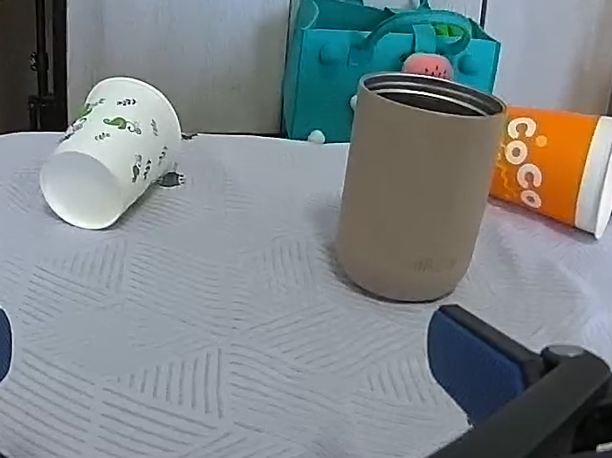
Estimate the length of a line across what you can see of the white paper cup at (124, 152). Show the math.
True size ≈ 9.8 cm
Endpoints: (76, 227), (162, 94)
Size in pixels = sqrt((162 - 76)^2 + (227 - 94)^2) = 158 px
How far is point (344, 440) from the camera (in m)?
0.225
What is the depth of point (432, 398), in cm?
24.9
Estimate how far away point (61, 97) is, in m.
1.043
